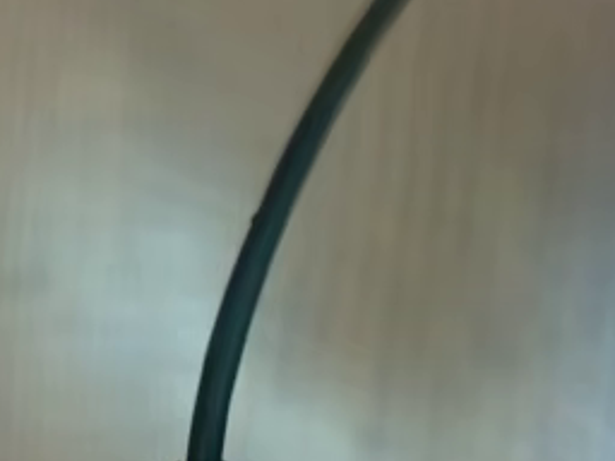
What distance separates the spot at (x=265, y=272) from the camera (meters)? Tell me briefly.
0.233 metres or so.
What is the depth value of the spot at (x=85, y=78) (meters)? Tell me briefly.
Depth: 0.232 metres.
How far from the spot at (x=315, y=20) is the spot at (x=106, y=291) (meters)? Tell me briefly.
About 0.103 metres.
How far does the spot at (x=75, y=157) sit from the spot at (x=142, y=354) (meters)? Answer in a sentence.
They're about 0.064 metres apart.
The spot at (x=265, y=272) to the spot at (x=349, y=109), how far (meters)? Tell me briefly.
Around 0.054 metres.
